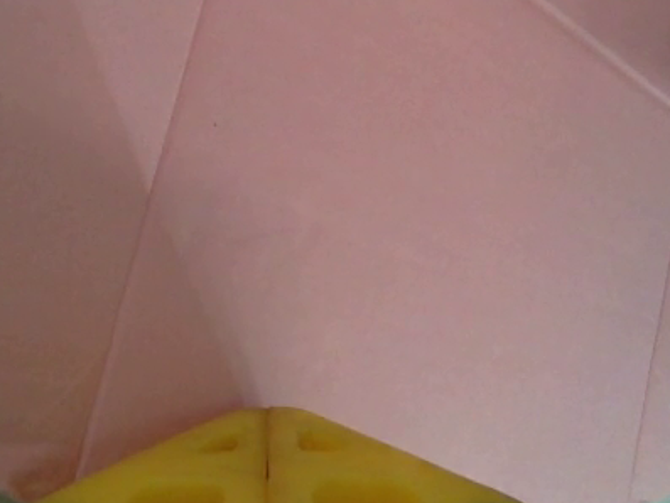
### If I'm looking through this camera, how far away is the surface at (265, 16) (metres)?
about 0.090m

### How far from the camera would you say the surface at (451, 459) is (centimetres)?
about 12.8cm

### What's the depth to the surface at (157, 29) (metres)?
about 0.080m

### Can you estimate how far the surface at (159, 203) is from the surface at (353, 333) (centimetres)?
about 4.0cm

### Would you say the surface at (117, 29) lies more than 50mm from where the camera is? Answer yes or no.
yes

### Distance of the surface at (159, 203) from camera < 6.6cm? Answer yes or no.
no

